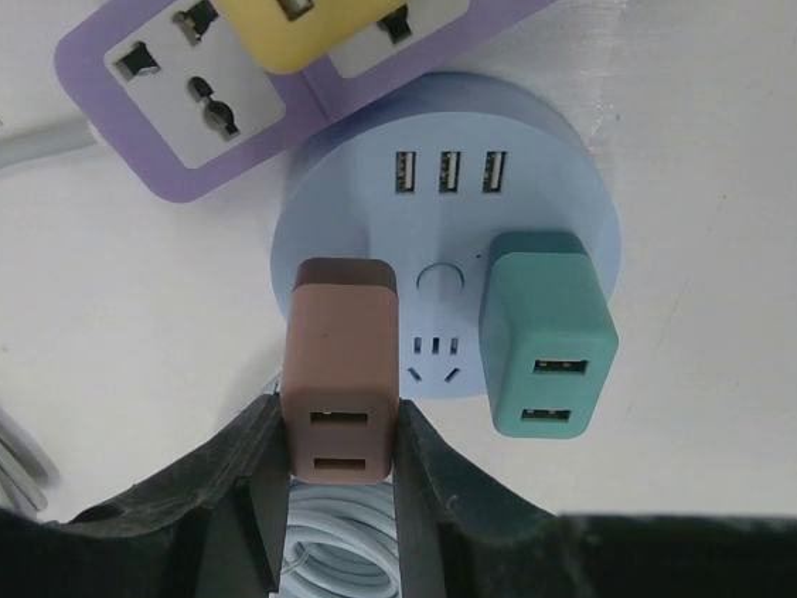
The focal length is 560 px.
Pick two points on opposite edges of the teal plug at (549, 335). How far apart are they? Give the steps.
True size ≈ 5.8 cm
Edges: (549, 231), (549, 438)
Size in pixels = 438 − 231 = 207 px
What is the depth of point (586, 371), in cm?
13.4
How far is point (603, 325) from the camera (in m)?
0.13
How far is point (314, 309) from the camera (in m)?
0.13
